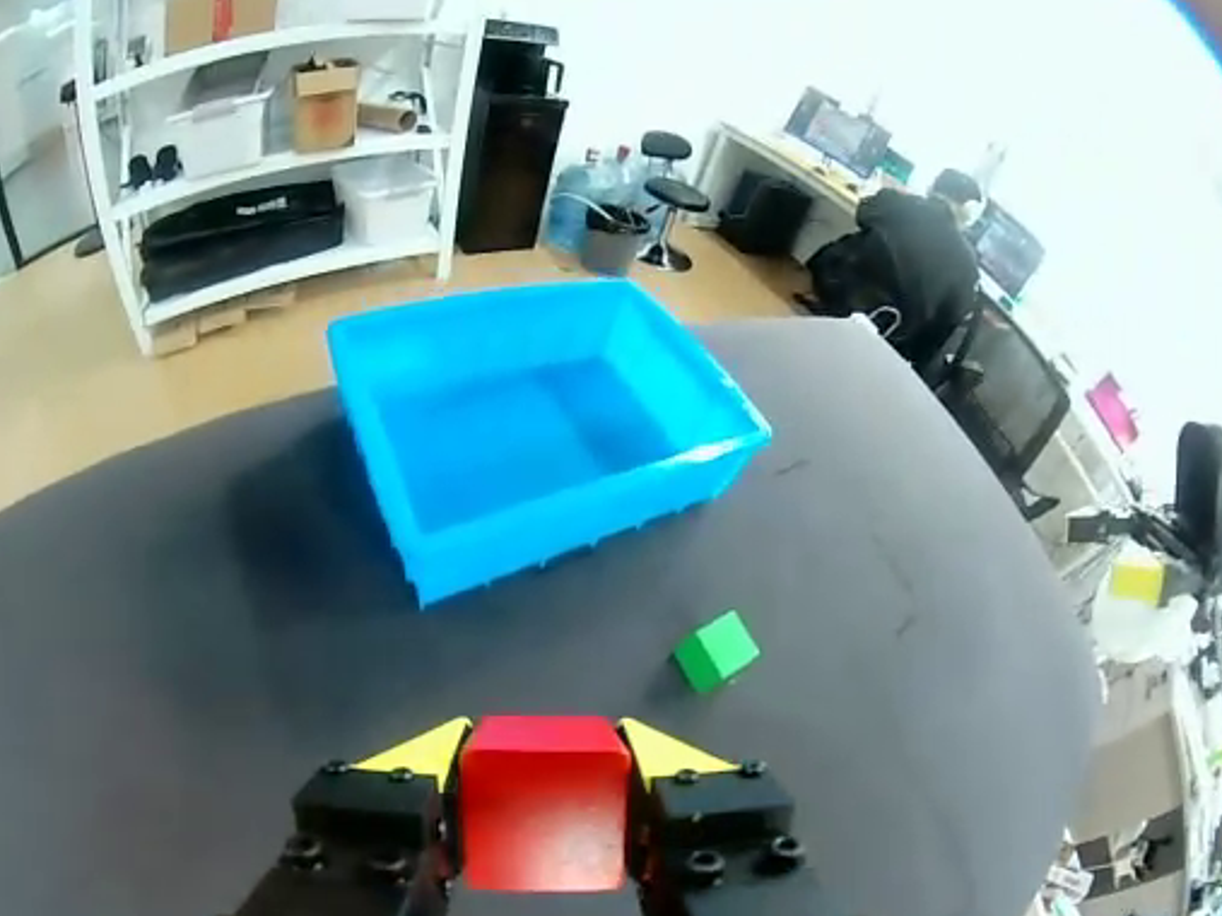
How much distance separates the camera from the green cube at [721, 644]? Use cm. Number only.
24.8
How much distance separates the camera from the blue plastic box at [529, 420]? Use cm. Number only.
33.9
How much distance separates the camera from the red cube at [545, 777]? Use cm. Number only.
8.4
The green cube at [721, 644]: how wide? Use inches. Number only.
1.6
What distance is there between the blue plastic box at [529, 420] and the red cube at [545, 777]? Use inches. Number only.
11.1
